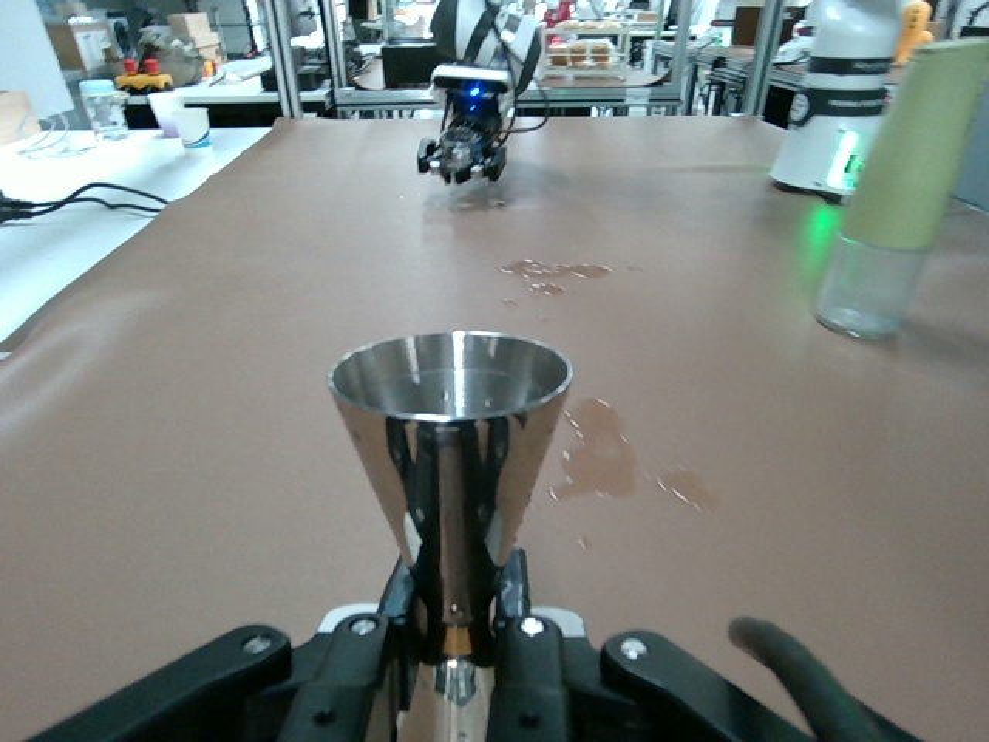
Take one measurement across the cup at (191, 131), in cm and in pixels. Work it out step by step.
True size ≈ 8.5 cm
Endpoints: (189, 107), (194, 150)
Apparent size = √((194 - 189)² + (150 - 107)²) = 43 px
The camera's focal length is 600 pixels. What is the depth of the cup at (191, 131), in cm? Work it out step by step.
Depth = focal length × true size / apparent size = 600 × 8.5 / 43 = 118.6 cm
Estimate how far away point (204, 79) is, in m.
2.280
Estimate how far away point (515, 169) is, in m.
1.070
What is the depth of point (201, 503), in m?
0.366
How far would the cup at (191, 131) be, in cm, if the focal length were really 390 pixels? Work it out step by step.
Depth = focal length × true size / apparent size = 390 × 8.5 / 43 = 77.1 cm
